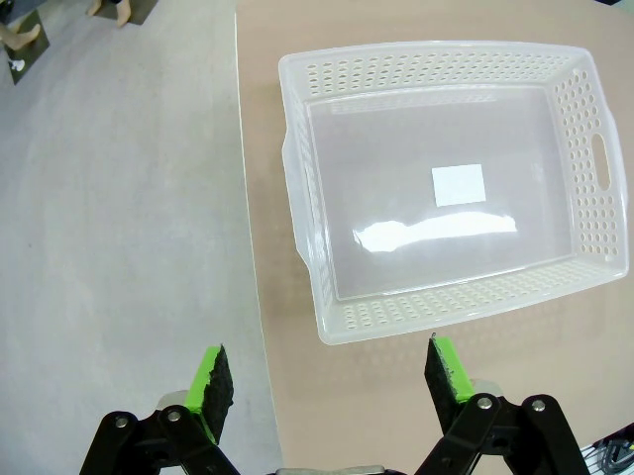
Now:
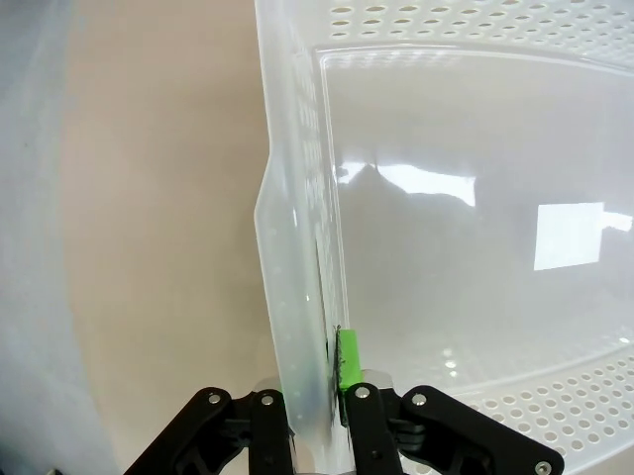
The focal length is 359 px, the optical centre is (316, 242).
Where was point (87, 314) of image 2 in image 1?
[290, 331]
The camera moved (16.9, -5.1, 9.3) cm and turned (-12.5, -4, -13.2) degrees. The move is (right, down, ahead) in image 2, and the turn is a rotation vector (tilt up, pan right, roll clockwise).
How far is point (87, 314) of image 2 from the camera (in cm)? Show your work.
In image 1: (290, 331)
Lens distortion: too large to triangulate
Estimated depth ≈ 23.9 cm
